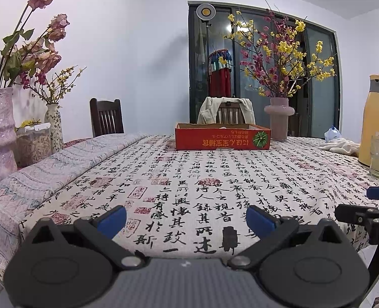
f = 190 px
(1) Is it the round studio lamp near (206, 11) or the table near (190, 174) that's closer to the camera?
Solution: the table
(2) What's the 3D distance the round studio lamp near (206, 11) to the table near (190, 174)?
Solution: 1.798 m
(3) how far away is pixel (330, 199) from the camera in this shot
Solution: 0.227 m
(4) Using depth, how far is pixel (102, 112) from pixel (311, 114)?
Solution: 2.566 m
